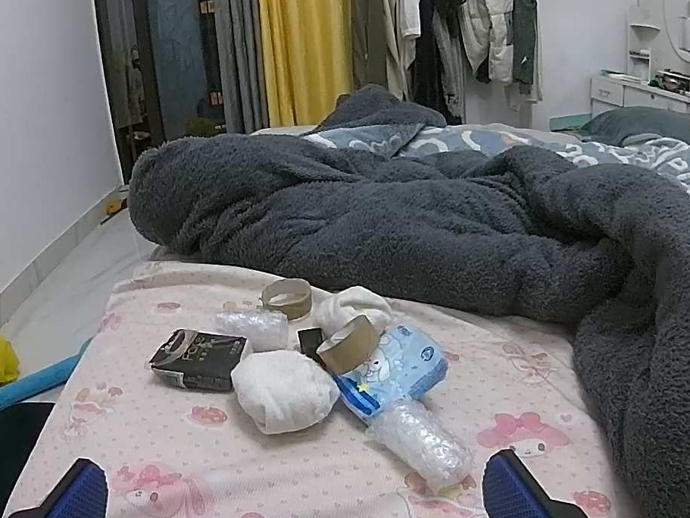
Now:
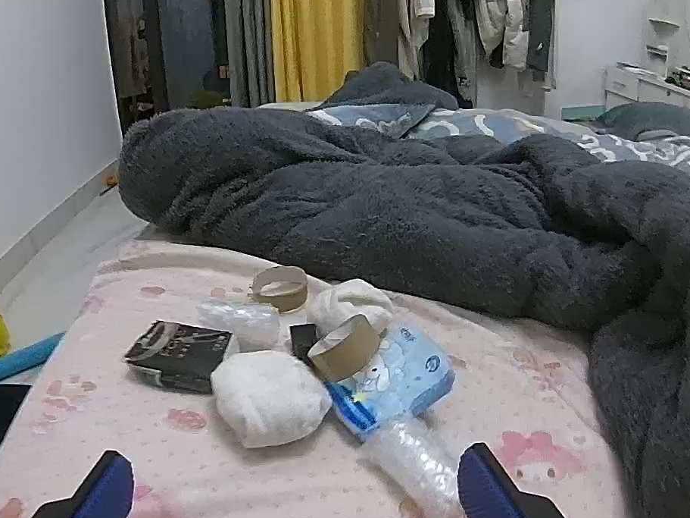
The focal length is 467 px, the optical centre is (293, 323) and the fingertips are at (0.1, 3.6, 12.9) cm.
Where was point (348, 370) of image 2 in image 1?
[352, 364]
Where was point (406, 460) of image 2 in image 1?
[408, 437]
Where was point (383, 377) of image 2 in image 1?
[384, 368]
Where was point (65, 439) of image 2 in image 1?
[97, 438]
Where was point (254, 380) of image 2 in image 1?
[271, 374]
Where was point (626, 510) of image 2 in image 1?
[612, 476]
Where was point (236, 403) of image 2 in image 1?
[255, 394]
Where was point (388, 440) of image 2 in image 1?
[391, 421]
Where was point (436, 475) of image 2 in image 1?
[435, 447]
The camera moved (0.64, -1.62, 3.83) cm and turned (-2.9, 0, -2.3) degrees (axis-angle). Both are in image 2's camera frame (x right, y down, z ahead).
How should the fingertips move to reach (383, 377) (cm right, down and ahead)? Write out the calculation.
Same point in image 1: (384, 368)
Lens distortion: small
With the camera's turn undone = (384, 368) rotated by (2.9, 0, 2.3) degrees = (382, 348)
Shift in y = 348 − 377 = -29 px
Pixels from centre = 348 − 323 = 25 px
Depth = (focal length × move down − pixels from centre × move ahead) / shift = (467 × (-1.62) − 25 × 3.83) / (-29) = (-756.54 − 95.75) / (-29) = -852.29 / (-29) = 29.4 cm
Right of the camera ≈ 5.8 cm
Down from the camera ≈ 3.5 cm
From the fingertips = (right, down, depth) − fingertips = (5.8, 3.5, 29.4) − (0.1, 3.6, 12.9) = (5.7, -0.1, 16.5) cm
Between the fingers? no
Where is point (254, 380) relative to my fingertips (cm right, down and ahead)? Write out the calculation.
Same point in image 1: (271, 374)
Lens distortion: small
With the camera's turn undone = (271, 374) rotated by (2.9, 0, 2.3) degrees = (270, 349)
Shift in y = 349 − 380 = -31 px
Pixels from centre = 349 − 323 = 26 px
Depth = (focal length × move down − pixels from centre × move ahead) / shift = (467 × (-1.62) − 26 × 3.83) / (-31) = (-756.54 − 99.58) / (-31) = -856.12 / (-31) = 27.6 cm
Right of the camera = (x − centre x) × depth / focal length = (254 − 293) × 27.6 / 467 = -2.3 cm
Down from the camera = (y − centre y) × depth / focal length = (380 − 323) × 27.6 / 467 = 3.4 cm
From the fingertips = (right, down, depth) − fingertips = (-2.3, 3.4, 27.6) − (0.1, 3.6, 12.9) = (-2.4, -0.2, 14.7) cm
Between the fingers? no
